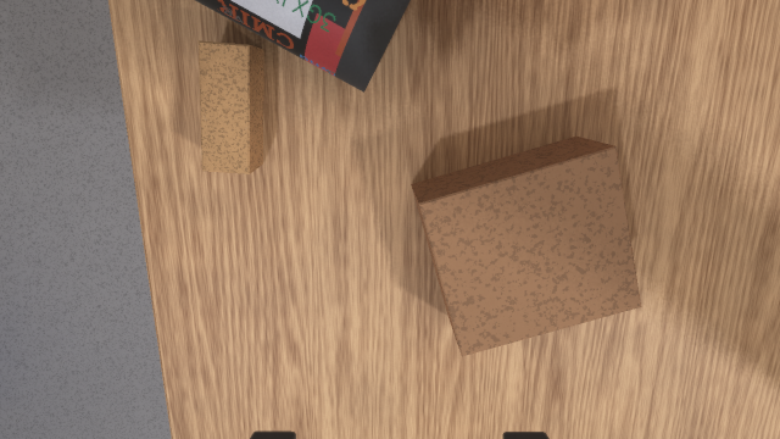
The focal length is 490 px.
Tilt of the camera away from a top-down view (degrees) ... 16 deg
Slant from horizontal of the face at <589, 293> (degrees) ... 0 deg
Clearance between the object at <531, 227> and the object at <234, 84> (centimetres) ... 8.2 centimeters
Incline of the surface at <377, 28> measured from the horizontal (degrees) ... 15 deg
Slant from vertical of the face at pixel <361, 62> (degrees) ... 46 deg
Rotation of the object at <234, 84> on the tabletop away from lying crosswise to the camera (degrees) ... 86 deg
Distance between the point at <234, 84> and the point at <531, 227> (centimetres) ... 15.5 centimeters
